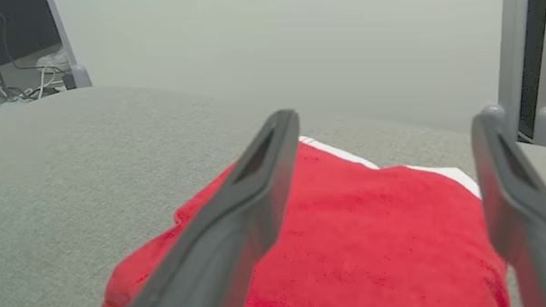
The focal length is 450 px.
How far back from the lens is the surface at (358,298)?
~7 inches
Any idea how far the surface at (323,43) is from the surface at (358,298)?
~26 inches
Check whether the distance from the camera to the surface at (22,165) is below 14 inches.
Nope
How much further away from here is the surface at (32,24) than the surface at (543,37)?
~60 inches
